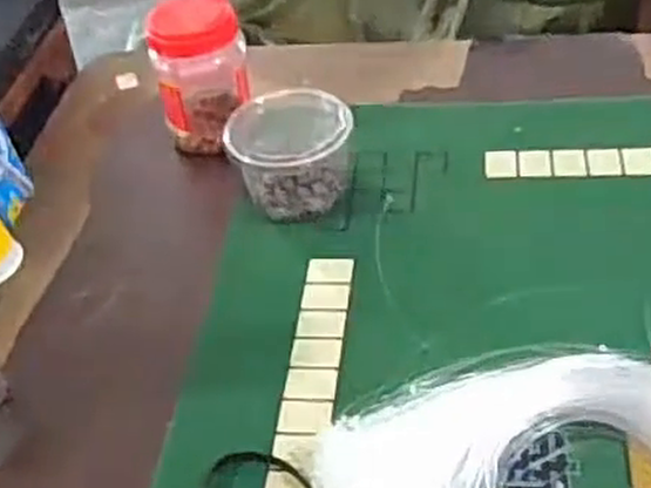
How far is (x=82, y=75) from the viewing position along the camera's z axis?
43.17 inches

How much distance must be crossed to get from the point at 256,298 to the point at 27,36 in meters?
0.475

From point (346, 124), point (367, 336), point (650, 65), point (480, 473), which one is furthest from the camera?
point (650, 65)

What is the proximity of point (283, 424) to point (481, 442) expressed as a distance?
0.151 m

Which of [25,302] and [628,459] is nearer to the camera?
[628,459]

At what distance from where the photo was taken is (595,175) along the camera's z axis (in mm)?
851

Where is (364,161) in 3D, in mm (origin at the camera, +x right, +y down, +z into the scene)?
(37, -79, 878)

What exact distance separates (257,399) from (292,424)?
3.5 cm

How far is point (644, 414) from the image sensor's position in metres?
0.607

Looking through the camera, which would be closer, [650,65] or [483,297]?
[483,297]

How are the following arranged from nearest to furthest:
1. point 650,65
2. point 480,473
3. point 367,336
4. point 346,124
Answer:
point 480,473
point 367,336
point 346,124
point 650,65

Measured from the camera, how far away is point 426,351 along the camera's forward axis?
27.34 inches

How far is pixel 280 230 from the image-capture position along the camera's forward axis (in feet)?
2.700

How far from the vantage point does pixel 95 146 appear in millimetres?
991

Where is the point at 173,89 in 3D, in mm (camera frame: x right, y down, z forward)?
(-151, -152, 901)

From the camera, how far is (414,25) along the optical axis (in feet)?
4.575

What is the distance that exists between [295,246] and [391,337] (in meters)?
0.143

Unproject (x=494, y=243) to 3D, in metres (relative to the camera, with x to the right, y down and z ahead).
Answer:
(0.145, 0.000, 0.794)

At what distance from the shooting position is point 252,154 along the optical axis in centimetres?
80.5

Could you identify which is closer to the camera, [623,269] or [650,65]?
[623,269]

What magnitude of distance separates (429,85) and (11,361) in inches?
21.02

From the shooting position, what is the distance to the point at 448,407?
2.025ft

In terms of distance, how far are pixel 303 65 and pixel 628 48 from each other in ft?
1.157
